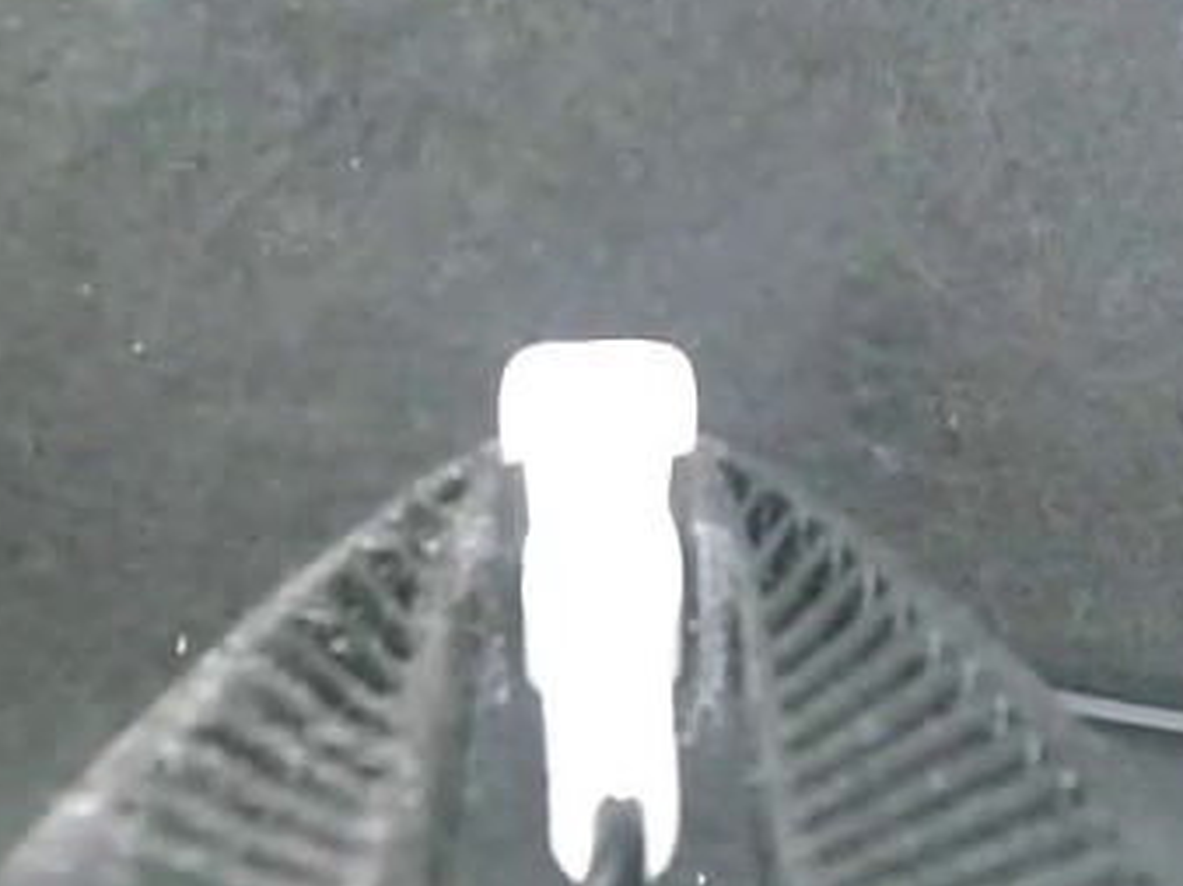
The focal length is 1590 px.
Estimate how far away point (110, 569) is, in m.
0.172
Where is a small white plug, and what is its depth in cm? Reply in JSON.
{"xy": [582, 488], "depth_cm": 13.4}
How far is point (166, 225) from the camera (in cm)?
17.2
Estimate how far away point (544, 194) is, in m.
0.177
